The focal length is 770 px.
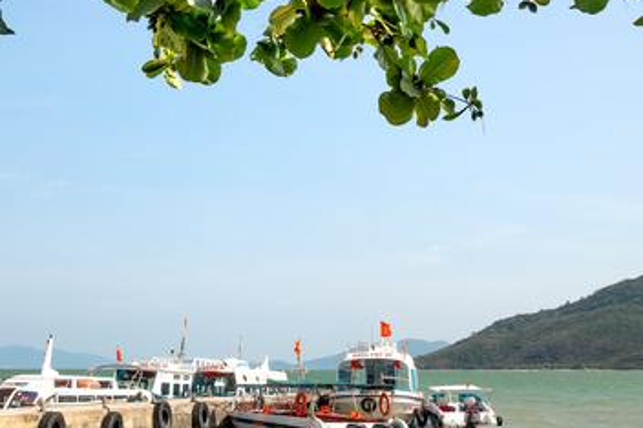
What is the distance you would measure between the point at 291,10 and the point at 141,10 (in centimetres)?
61

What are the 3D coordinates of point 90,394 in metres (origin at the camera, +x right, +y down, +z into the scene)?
(-9.82, 7.63, 31.48)

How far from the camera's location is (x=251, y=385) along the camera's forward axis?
4234cm

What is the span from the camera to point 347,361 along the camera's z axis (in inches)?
1504

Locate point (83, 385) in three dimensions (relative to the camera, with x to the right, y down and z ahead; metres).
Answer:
(-10.72, 7.66, 33.30)

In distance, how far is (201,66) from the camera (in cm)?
286

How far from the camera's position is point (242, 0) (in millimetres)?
2846

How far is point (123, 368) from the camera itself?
38546 mm

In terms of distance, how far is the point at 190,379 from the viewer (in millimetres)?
40072

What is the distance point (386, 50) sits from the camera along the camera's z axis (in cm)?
276

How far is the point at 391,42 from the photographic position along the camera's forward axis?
284 cm

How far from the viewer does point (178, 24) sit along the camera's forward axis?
2.66m

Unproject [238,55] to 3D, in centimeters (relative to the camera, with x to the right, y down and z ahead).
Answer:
(-33, -60, 305)
